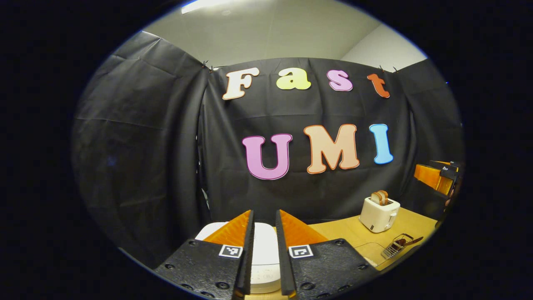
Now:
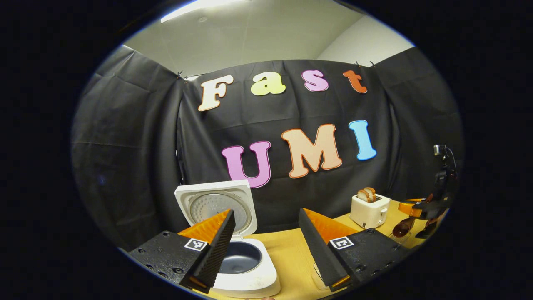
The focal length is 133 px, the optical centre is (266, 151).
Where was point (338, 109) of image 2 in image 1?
[361, 110]
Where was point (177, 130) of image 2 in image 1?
[199, 116]
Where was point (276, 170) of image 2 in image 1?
[294, 164]
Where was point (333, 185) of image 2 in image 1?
[348, 185]
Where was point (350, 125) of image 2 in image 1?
[371, 127]
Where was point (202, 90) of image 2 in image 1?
[227, 80]
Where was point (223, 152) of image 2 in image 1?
[243, 141]
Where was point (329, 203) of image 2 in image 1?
[341, 203]
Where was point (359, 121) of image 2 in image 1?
[380, 125]
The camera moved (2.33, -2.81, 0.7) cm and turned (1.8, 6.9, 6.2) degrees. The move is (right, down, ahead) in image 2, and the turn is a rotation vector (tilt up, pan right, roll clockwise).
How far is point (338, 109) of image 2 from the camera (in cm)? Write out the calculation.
Same point in image 1: (361, 110)
Lens distortion: too large to triangulate
Estimated depth ≈ 70.5 cm
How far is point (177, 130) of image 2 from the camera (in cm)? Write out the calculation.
Same point in image 1: (199, 116)
Lens distortion: too large to triangulate
Estimated depth ≈ 71.5 cm
